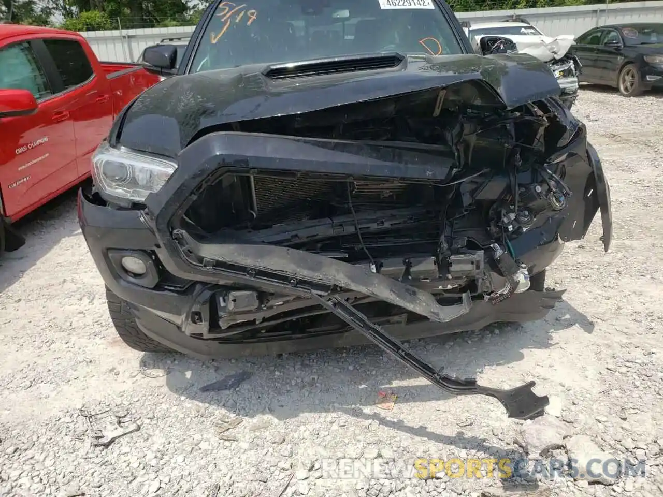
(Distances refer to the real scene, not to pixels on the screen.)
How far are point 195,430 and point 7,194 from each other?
268cm

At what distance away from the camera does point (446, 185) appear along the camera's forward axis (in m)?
2.08

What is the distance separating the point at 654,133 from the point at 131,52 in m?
17.5

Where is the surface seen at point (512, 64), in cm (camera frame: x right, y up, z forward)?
(79, 80, 223)

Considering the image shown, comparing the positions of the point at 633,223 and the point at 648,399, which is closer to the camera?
the point at 648,399

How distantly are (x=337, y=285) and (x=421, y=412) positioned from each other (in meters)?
0.83

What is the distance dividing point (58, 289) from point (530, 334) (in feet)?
10.4

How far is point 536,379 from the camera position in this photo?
2537 millimetres

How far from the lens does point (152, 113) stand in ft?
6.99

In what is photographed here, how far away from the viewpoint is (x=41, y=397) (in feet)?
8.36

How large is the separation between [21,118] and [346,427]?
3.44 m

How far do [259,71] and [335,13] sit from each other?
3.83 feet

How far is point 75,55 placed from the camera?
17.1 ft

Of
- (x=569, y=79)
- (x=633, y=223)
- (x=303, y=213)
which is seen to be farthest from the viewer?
(x=569, y=79)

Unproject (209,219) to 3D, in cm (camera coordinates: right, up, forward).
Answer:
(-51, 12, 214)

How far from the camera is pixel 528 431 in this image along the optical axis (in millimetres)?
2203

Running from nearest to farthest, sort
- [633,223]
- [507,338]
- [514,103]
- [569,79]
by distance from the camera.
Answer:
[514,103], [507,338], [633,223], [569,79]

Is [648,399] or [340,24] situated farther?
[340,24]

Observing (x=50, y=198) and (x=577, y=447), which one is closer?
(x=577, y=447)

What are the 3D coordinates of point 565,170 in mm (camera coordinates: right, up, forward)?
(1134, 378, 2484)

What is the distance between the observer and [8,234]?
4281 mm

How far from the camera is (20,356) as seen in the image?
9.49 feet

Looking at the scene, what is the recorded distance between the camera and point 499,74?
208 cm
